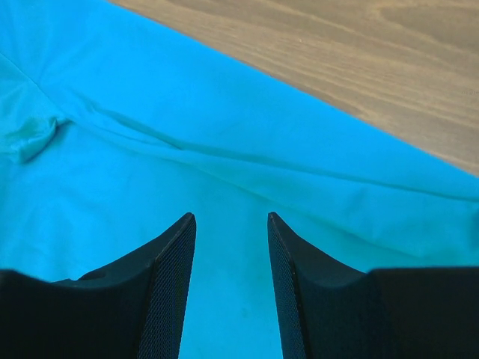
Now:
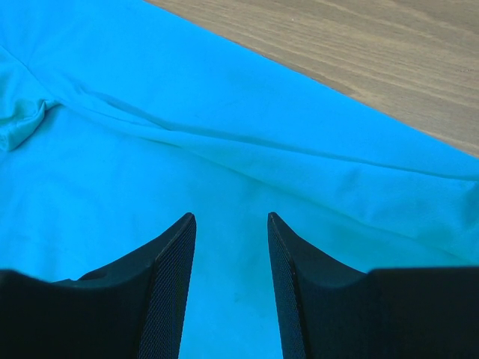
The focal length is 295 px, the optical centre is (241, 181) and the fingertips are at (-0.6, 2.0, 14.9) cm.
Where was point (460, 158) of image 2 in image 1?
[466, 179]
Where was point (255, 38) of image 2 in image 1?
[263, 58]
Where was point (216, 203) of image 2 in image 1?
[224, 219]
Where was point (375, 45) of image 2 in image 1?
[381, 67]
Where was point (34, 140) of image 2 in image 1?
[45, 155]
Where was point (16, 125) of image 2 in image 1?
[27, 141]
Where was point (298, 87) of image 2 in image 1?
[305, 107]
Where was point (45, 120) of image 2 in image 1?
[55, 136]
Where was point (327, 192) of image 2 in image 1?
[335, 211]
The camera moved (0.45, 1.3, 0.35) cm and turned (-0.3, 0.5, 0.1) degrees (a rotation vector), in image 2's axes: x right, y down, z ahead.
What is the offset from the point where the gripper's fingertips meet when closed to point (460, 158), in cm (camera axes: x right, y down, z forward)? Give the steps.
In image 1: (466, 179)
Lens distortion: small
Corrected for the turn = (466, 179) rotated by (0.3, -0.5, -0.1) degrees = (462, 177)
Disparity in y = 177 - 158 = 19 px
Pixels from centre = 177 - 181 = -4 px
Depth = (focal length * move down - pixels from centre * move ahead) / disparity = (295 * 1.3 - (-4) * 0.35) / 19 = (383.5 - (-1.4)) / 19 = 384.9 / 19 = 20.3 cm
Right of the camera ≈ 15.3 cm
Down from the camera ≈ -1.6 cm
From the fingertips = (right, down, depth) - fingertips = (15.3, -1.6, 20.3) - (-0.6, 2.0, 14.9) = (15.9, -3.6, 5.4) cm
If I closed now, would that point be between the fingertips? no
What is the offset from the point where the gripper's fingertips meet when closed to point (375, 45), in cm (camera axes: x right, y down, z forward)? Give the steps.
In image 1: (381, 67)
Lens distortion: small
Corrected for the turn = (381, 67) rotated by (0.3, -0.5, -0.1) degrees = (378, 65)
Disparity in y = 65 - 45 = 20 px
Pixels from centre = 65 - 181 = -116 px
Depth = (focal length * move down - pixels from centre * move ahead) / disparity = (295 * 1.3 - (-116) * 0.35) / 20 = (383.5 - (-40.6)) / 20 = 424.1 / 20 = 21.2 cm
Right of the camera = (x - centre x) * depth / focal length = (375 - 241) * 21.2 / 295 = 9.6 cm
Down from the camera = (y - centre y) * depth / focal length = (45 - 181) * 21.2 / 295 = -9.8 cm
From the fingertips = (right, down, depth) - fingertips = (9.6, -9.8, 21.2) - (-0.6, 2.0, 14.9) = (10.2, -11.8, 6.3) cm
If I closed now, would that point be between the fingertips? no
